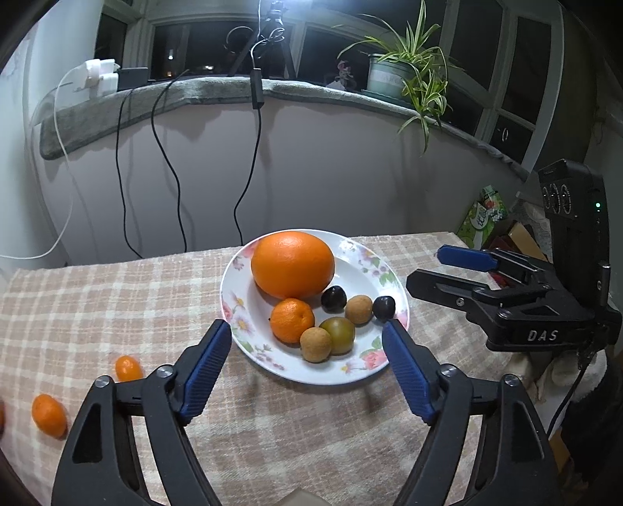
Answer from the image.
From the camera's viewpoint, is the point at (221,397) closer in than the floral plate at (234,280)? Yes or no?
Yes.
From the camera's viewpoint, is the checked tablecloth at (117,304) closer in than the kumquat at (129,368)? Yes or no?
No.
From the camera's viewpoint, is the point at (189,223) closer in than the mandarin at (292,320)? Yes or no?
No.
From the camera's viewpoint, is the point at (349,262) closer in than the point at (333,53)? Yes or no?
Yes.
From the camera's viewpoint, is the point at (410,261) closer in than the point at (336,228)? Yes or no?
Yes.
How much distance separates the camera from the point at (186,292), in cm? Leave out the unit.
22.3
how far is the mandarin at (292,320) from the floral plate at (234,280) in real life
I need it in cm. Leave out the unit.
6.8
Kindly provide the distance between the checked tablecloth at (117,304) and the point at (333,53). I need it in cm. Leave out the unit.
121.4
